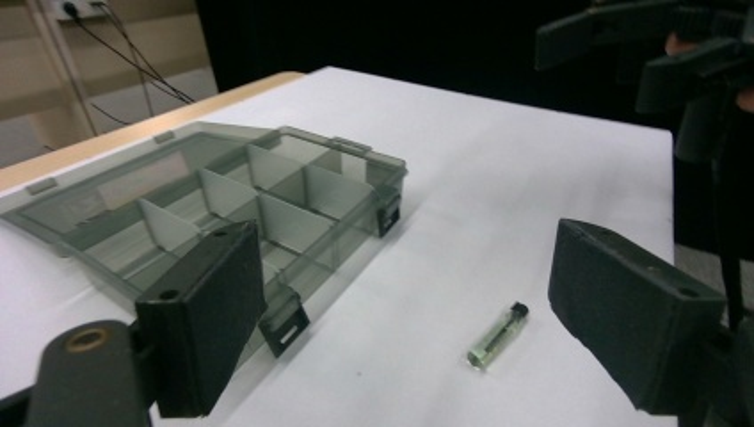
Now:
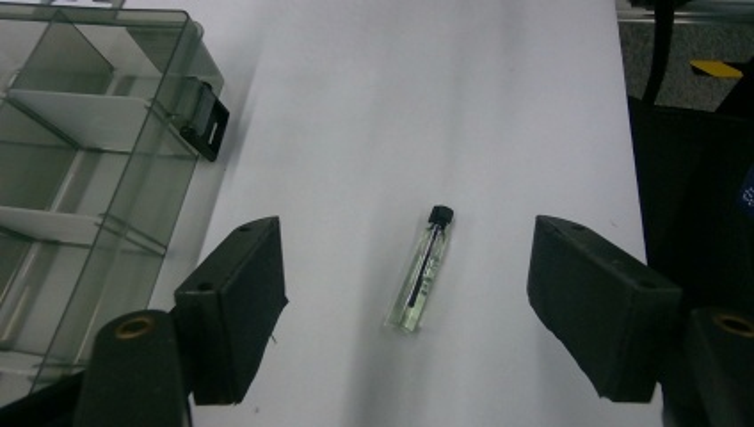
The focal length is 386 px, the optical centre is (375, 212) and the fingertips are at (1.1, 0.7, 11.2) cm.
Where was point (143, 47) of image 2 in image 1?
[367, 172]
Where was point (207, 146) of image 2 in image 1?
[383, 227]
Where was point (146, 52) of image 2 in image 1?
[367, 175]
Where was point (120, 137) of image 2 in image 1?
[339, 206]
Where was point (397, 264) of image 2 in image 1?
[481, 328]
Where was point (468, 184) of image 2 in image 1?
[543, 302]
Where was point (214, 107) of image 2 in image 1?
[395, 210]
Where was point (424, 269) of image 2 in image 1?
[499, 336]
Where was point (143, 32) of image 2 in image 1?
[373, 165]
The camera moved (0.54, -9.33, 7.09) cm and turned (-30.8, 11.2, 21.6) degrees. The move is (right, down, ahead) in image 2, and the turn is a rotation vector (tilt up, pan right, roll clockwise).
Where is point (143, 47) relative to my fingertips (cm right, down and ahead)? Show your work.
Match in image 1: (367, 172)
Lens distortion: small
Without the rotation = (367, 172) rotated by (30.8, -11.2, -21.6) degrees = (214, -51)
Disparity in y = -51 - 47 = -98 px
Pixels from centre = -51 - 212 = -263 px
Depth = (focal length * move down - pixels from centre * move ahead) / disparity = (386 * (-9.33) - (-263) * 7.09) / (-98) = (-3601.38 - (-1864.67)) / (-98) = -1736.71 / (-98) = 17.7 cm
Right of the camera = (x - centre x) * depth / focal length = (143 - 375) * 17.7 / 386 = -10.6 cm
Down from the camera = (y - centre y) * depth / focal length = (47 - 212) * 17.7 / 386 = -7.6 cm
From the fingertips = (right, down, depth) - fingertips = (-10.6, -7.6, 17.7) - (1.1, 0.7, 11.2) = (-11.7, -8.3, 6.5) cm
Is that point where the fingertips would close? no
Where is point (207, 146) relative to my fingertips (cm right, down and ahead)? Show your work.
Match in image 1: (383, 227)
Lens distortion: small
Without the rotation = (383, 227) rotated by (30.8, -11.2, -21.6) degrees = (265, 16)
Disparity in y = 16 - 146 = -130 px
Pixels from centre = 16 - 212 = -196 px
Depth = (focal length * move down - pixels from centre * move ahead) / disparity = (386 * (-9.33) - (-196) * 7.09) / (-130) = (-3601.38 - (-1389.64)) / (-130) = -2211.74 / (-130) = 17.0 cm
Right of the camera = (x - centre x) * depth / focal length = (207 - 375) * 17.0 / 386 = -7.4 cm
Down from the camera = (y - centre y) * depth / focal length = (146 - 212) * 17.0 / 386 = -2.9 cm
From the fingertips = (right, down, depth) - fingertips = (-7.4, -2.9, 17.0) - (1.1, 0.7, 11.2) = (-8.5, -3.6, 5.8) cm
Is that point where the fingertips would close? no
